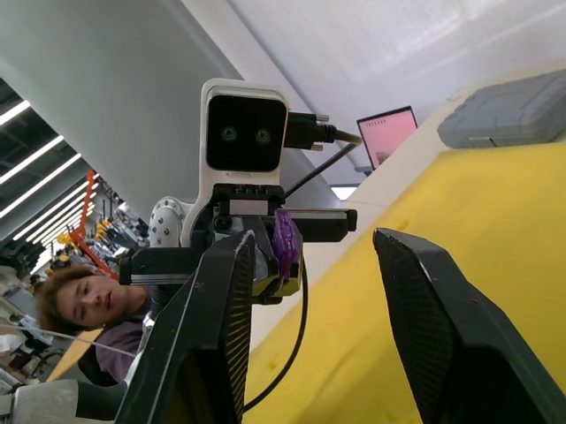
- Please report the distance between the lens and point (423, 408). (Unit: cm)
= 7
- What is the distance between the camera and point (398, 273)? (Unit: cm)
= 8
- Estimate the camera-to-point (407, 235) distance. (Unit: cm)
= 9
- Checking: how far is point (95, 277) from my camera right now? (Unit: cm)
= 95
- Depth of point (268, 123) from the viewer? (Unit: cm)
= 19
